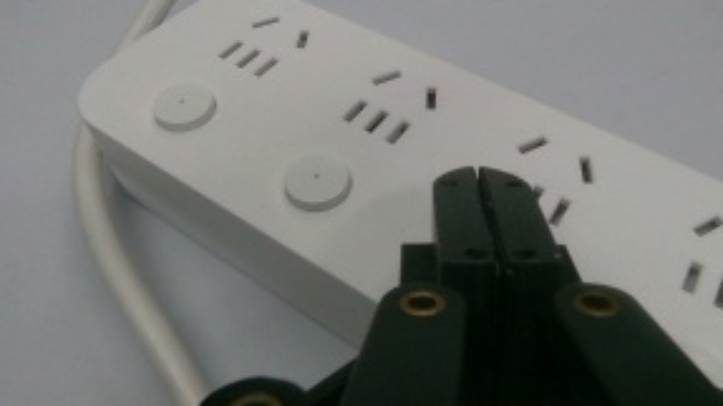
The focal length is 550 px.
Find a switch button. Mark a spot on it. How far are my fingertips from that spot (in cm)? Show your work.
Where the fingertips would meet: at (467, 223), depth ≈ 11.4 cm
Switch button: at (316, 185), depth ≈ 11.8 cm
Ahead = object depth - fingertip depth = 11.8 - 11.4 = 0.4 cm
Right of the fingertips ≈ -3.2 cm
Down from the fingertips ≈ -0.8 cm
Straight-line distance = sqrt(ahead^2 + right^2 + down^2) = sqrt(0.4^2 + (-3.2)^2 + (-0.8)^2) = 3.3 cm
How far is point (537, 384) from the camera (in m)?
0.079
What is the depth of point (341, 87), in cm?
13.9
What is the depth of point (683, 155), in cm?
16.7
